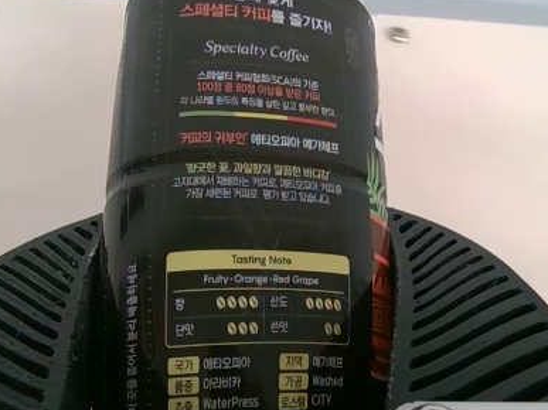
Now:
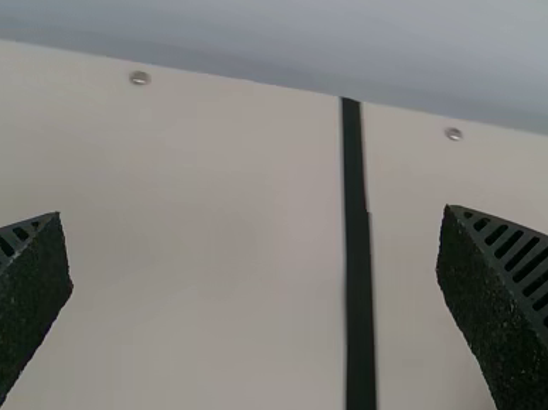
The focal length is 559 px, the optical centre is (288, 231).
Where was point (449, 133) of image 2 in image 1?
[392, 34]
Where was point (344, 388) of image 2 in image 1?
hidden
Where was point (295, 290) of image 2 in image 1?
hidden
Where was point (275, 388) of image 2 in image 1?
hidden
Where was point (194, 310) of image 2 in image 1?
hidden
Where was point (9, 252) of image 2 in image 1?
on the gripper
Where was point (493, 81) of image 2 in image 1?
out of view
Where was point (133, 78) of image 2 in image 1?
out of view
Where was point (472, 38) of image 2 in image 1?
out of view
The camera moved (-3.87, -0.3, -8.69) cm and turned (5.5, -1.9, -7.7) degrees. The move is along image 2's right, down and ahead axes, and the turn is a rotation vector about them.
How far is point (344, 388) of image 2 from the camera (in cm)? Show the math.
Same point in image 1: hidden, so can't triangulate
Depth ≈ 32.4 cm
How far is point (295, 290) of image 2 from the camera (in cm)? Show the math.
Same point in image 1: hidden, so can't triangulate
Depth ≈ 35.2 cm
